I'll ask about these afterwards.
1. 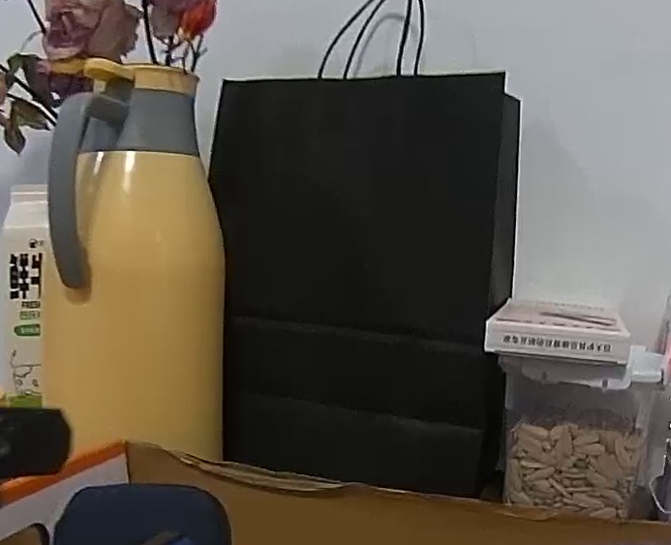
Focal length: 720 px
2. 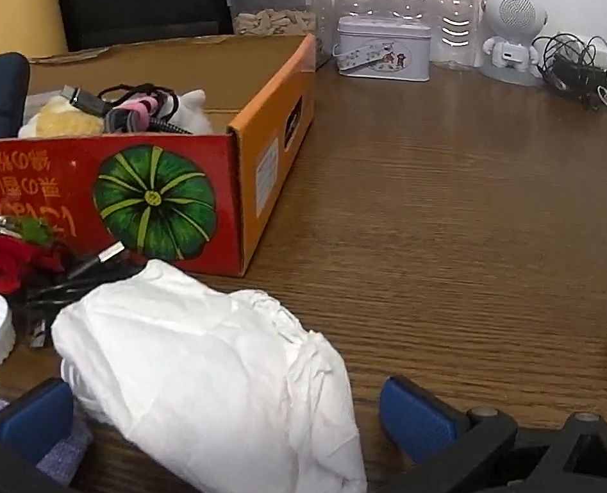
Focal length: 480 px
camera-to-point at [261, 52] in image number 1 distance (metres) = 0.695
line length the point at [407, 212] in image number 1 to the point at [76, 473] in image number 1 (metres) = 0.298
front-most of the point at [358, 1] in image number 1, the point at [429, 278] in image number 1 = point at [429, 278] in image number 1
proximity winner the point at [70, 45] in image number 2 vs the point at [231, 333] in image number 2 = point at [231, 333] in image number 2
